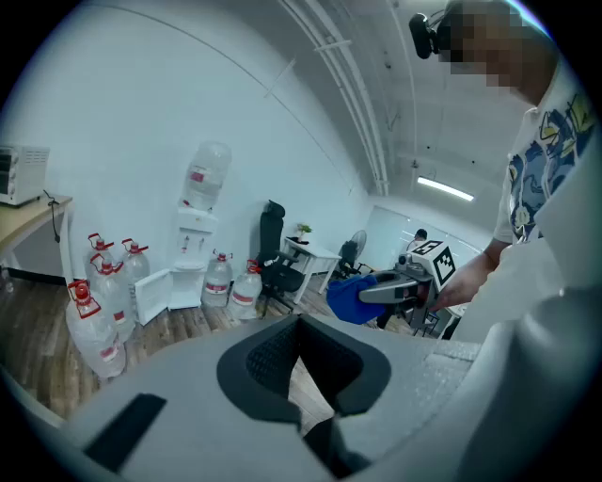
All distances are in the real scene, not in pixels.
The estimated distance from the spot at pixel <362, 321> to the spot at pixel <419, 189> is 4.37 m.
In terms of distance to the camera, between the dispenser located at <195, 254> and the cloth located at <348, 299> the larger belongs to the dispenser.
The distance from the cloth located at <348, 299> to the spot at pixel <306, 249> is 1.69 m.
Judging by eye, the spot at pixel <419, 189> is 3.01 m from the camera.
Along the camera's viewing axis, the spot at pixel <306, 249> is 1.91 m out.
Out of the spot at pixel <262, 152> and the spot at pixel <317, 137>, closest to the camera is the spot at pixel <262, 152>.
